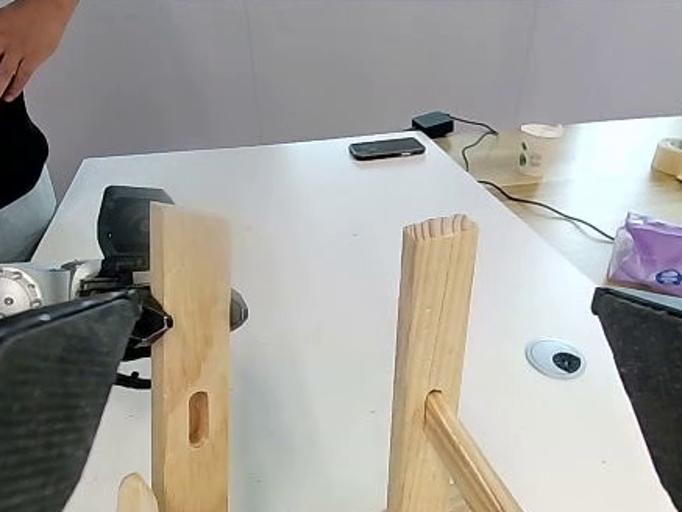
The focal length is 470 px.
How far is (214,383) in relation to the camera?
241mm

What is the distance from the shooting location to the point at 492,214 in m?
0.762

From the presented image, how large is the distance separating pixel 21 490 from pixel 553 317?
1.829 ft

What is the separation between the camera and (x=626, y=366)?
0.086m

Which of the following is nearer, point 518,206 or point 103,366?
point 103,366

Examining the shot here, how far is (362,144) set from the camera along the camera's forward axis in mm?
1065

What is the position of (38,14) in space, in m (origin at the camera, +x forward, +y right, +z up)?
(0.640, -0.385, 0.305)

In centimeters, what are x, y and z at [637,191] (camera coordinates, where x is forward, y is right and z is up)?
(88.0, 55.8, 12.1)

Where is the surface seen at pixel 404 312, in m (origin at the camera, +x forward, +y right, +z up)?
(0.229, 0.032, -0.028)

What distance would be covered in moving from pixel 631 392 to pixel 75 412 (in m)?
0.097

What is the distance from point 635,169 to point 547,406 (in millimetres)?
760

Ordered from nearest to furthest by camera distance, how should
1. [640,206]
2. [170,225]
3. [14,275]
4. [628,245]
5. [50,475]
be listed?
[50,475], [170,225], [14,275], [628,245], [640,206]

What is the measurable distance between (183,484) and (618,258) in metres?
0.594

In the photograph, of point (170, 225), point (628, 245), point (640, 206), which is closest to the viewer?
point (170, 225)

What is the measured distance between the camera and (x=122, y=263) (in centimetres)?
29.7

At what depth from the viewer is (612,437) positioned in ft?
1.307

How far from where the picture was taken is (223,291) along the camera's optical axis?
239mm

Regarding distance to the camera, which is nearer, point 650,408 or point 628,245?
point 650,408

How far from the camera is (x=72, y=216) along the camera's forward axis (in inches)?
30.42

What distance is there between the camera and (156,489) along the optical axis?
23.8 centimetres

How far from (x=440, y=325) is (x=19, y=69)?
683mm

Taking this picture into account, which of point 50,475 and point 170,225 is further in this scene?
point 170,225

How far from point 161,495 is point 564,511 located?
0.950 feet
